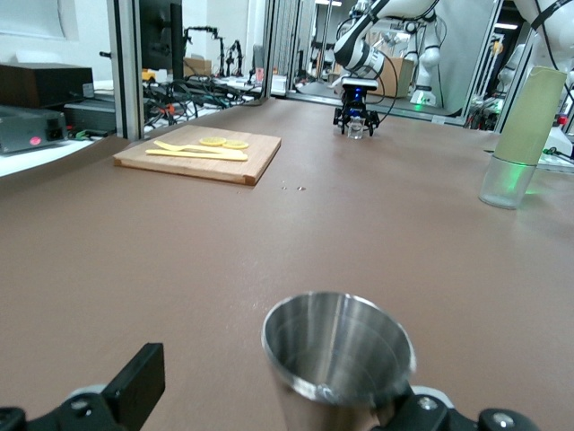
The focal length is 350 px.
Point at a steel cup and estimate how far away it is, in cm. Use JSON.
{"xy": [339, 355], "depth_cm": 15.3}
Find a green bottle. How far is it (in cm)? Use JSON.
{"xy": [525, 126], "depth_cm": 57.4}
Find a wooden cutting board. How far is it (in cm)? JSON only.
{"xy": [215, 169], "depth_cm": 56.8}
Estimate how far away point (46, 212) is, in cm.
40.1
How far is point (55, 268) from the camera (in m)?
0.311
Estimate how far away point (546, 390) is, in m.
0.254
